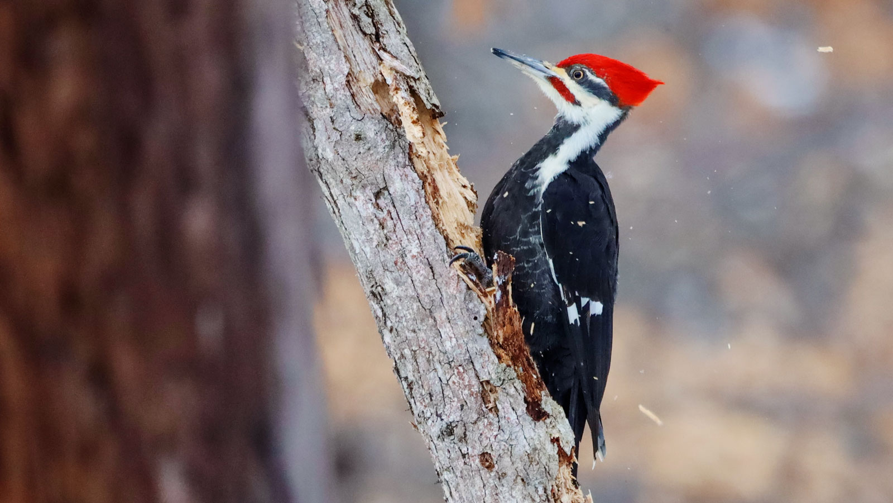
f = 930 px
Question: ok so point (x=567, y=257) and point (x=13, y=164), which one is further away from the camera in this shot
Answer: Point (x=567, y=257)

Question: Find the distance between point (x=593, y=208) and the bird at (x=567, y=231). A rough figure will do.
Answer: 32 mm

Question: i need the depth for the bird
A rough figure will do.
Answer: 771 mm

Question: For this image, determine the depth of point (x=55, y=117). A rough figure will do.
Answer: 276 mm

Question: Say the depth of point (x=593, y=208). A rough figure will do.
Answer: 782 mm

